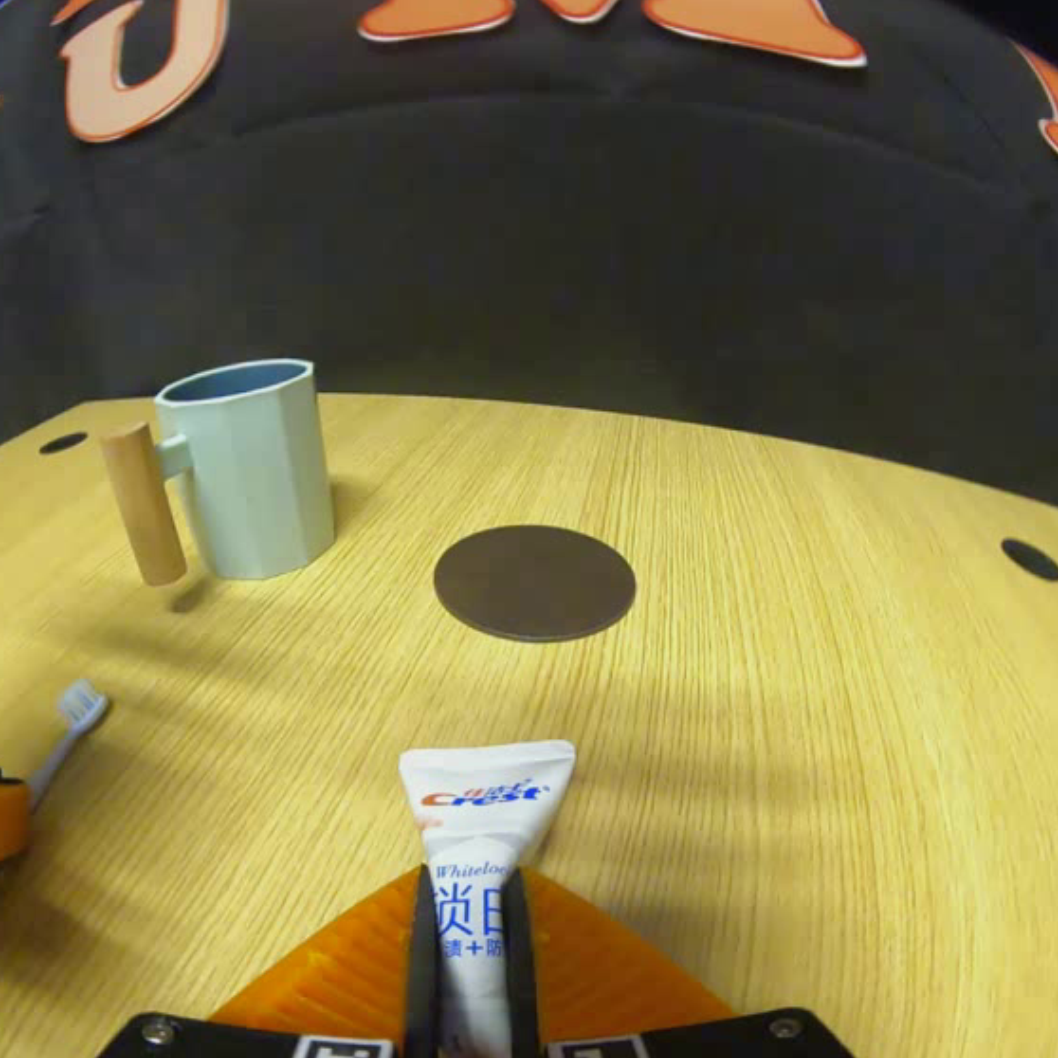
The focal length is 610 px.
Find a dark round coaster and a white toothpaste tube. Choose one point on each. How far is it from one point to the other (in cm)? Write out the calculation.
Dark round coaster: at (537, 583), depth ≈ 26.6 cm
White toothpaste tube: at (482, 810), depth ≈ 15.4 cm
Offset in the image plane ≈ 8.1 cm
Depth offset = 26.6 − 15.4 = 11.2 cm
Distance = √(offset in the image plane² + depth offset²) = √(8.1² + 11.2²) = 13.8 cm
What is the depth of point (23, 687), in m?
0.22
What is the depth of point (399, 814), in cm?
17.5
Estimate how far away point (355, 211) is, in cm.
37.0
